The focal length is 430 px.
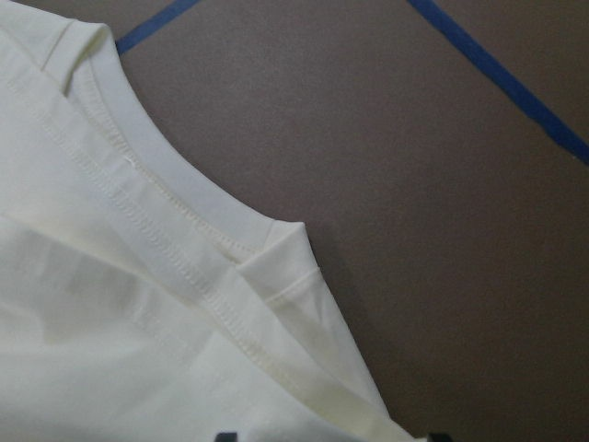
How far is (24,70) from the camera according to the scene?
24.0 centimetres

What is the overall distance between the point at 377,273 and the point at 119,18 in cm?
21.1

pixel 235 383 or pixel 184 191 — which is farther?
pixel 184 191

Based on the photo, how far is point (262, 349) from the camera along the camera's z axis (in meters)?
0.184

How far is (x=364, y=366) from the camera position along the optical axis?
0.598ft

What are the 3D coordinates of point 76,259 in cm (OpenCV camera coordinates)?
(-10.4, 1.9, 20.2)

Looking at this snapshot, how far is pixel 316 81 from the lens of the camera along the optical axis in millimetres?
223

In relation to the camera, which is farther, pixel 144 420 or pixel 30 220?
pixel 30 220

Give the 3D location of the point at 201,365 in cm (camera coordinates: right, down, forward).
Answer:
(-4.1, 6.3, 18.4)

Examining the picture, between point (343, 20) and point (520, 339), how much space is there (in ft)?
0.590

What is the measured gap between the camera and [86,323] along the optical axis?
19.7 cm

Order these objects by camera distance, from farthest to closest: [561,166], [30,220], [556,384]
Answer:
[30,220] > [561,166] > [556,384]

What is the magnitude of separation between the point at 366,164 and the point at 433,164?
32 mm

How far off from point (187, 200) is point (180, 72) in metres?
0.077

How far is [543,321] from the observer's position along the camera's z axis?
178 mm

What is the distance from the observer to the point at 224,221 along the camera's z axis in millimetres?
208

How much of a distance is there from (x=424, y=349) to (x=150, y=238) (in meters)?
0.136

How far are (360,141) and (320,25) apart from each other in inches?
2.87

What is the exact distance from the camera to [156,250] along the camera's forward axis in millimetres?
204

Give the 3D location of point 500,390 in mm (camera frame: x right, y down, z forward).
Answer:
(83, 70, 173)

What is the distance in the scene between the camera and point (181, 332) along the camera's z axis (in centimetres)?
19.0

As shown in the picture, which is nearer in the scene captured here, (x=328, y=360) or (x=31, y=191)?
(x=328, y=360)

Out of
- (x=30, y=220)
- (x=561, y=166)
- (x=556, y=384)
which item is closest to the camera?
(x=556, y=384)
